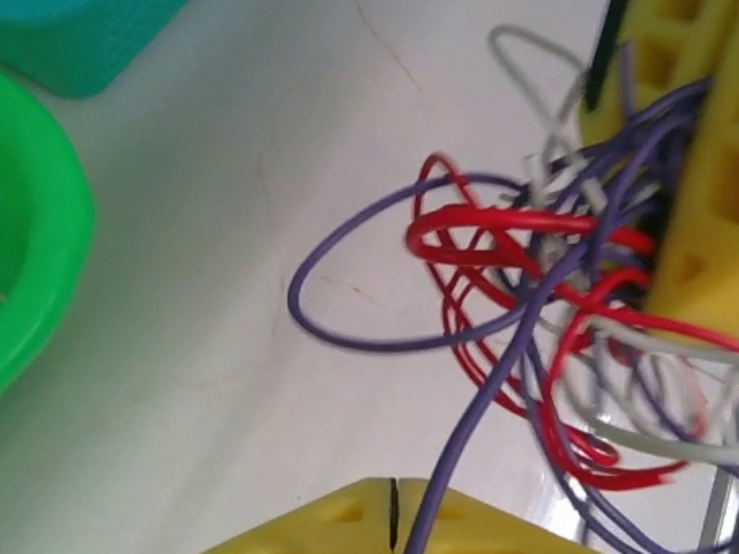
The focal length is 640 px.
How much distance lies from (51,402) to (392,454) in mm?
143

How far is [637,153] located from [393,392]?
8.03 inches

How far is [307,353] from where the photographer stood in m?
0.287

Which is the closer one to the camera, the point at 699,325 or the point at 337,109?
the point at 699,325

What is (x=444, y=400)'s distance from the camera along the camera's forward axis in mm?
290

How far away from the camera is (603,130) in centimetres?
11.5

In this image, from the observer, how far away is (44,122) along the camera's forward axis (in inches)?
7.84

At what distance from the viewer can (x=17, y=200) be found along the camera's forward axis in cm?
22.1

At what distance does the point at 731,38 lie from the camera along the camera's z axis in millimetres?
92

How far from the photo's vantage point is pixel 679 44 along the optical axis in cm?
10.2

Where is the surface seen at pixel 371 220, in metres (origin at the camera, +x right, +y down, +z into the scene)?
(0.001, -0.028, 0.315)

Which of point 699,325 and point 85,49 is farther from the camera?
point 85,49

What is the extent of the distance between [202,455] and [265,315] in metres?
0.065

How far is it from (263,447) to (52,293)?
119 mm

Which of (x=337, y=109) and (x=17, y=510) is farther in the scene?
(x=337, y=109)

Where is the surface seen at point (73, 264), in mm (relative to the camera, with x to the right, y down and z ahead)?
(-86, -4, 188)

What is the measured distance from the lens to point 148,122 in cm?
31.3

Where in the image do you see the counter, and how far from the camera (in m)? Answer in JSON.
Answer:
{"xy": [192, 294], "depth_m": 0.287}
